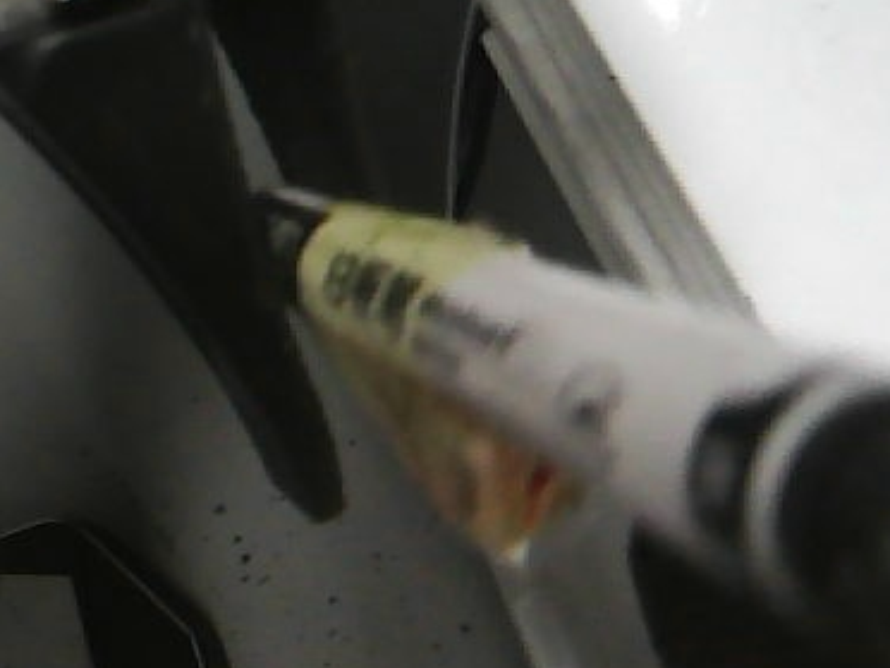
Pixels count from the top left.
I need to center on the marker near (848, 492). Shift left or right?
right
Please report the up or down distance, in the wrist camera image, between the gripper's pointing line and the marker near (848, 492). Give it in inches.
up 1.2
